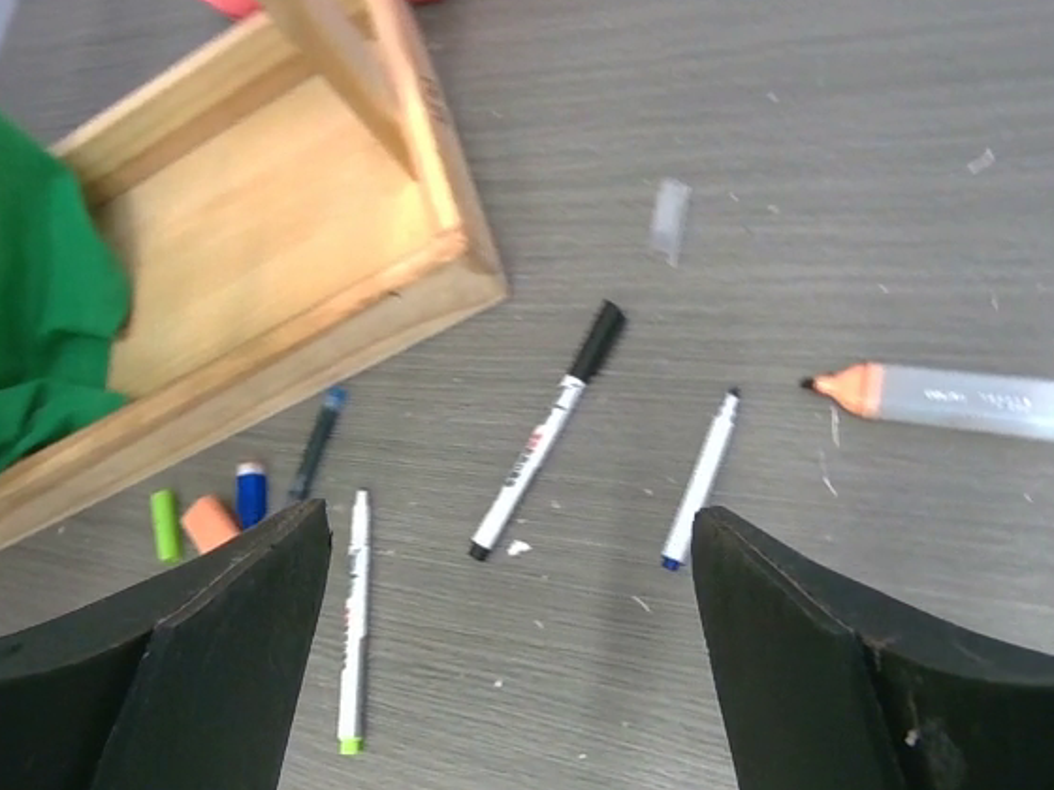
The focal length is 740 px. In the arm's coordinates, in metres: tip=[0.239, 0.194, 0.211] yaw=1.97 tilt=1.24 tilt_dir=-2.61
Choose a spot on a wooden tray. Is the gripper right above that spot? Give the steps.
Wooden tray: at (279, 189)
Spot straight below the gripper: (678, 610)
Gap right in the picture ~ -0.230 m
Gap up in the picture ~ 0.270 m
Picture right, in the arm's axes = (cos(yaw), sin(yaw)) = (cos(1.97), sin(1.97)) = (-0.389, 0.921)
Picture up, in the arm's axes = (-sin(yaw), cos(yaw)) = (-0.921, -0.389)
Move = gap right * picture right + gap up * picture up = -0.230 * (-0.389, 0.921) + 0.270 * (-0.921, -0.389) = (-0.159, -0.317) m
Target = tip + move = (0.239, 0.194) + (-0.159, -0.317) = (0.080, -0.123) m
Distance to move = sqrt((-0.159)**2 + (-0.317)**2) = 0.355 m
Lined up (within 0.02 m)? 0.355 >= 0.02, so no
